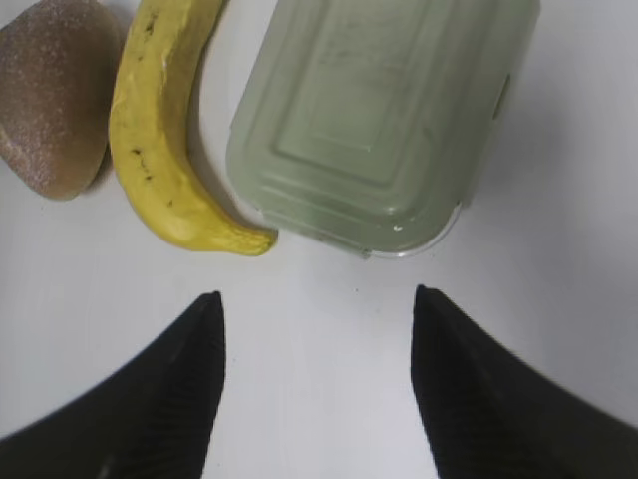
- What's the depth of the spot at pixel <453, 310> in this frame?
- It's about 10.4 centimetres away.
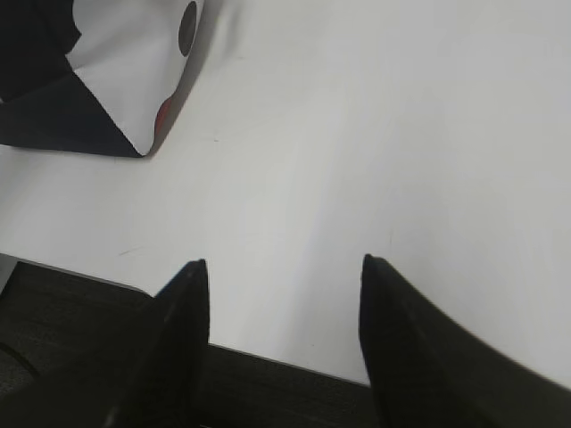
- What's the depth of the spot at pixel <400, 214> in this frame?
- It's about 36.5 centimetres away.
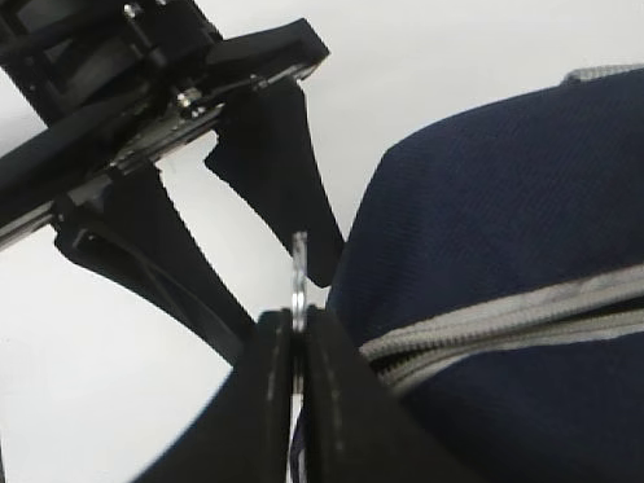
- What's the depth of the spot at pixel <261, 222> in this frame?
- It's about 46.7 centimetres away.
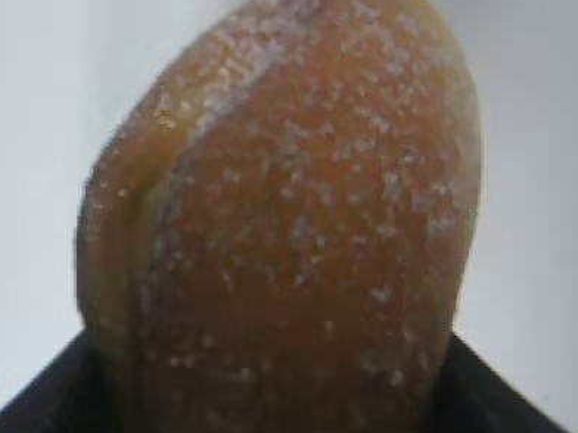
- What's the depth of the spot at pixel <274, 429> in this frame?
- It's about 9.9 centimetres away.
